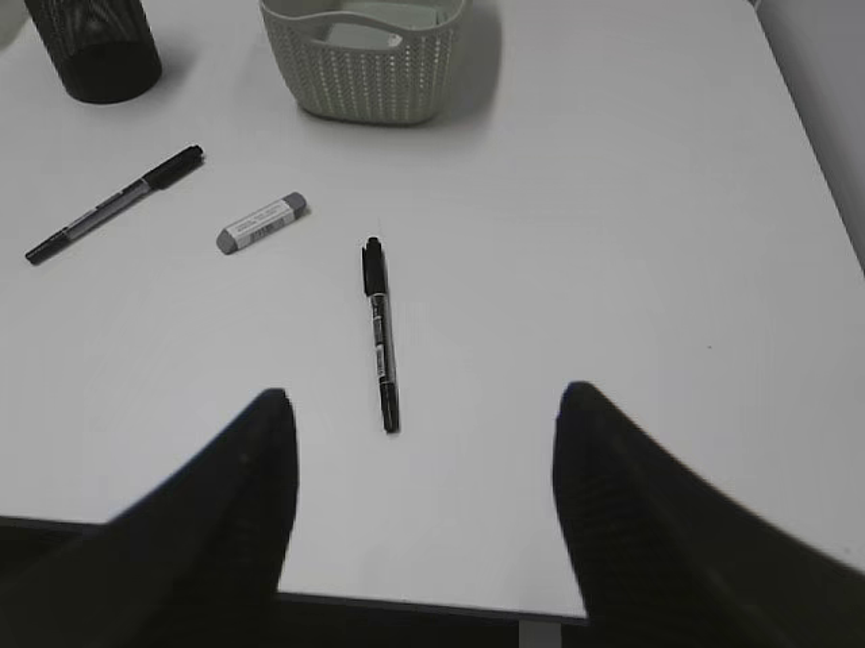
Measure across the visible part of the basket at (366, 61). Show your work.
Real span ≈ 13.4 cm
Edges: (276, 63), (457, 63)
Apparent span = 457 - 276 = 181 px
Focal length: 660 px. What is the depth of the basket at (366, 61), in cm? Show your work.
Distance from the camera = focal length · real span / apparent span = 660 · 13.4 / 181 = 48.9 cm
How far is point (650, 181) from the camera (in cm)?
49.4
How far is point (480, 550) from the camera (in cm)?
32.9
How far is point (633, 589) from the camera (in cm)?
8.4
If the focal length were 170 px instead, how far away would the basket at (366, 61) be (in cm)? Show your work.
Distance from the camera = focal length · real span / apparent span = 170 · 13.4 / 181 = 12.6 cm
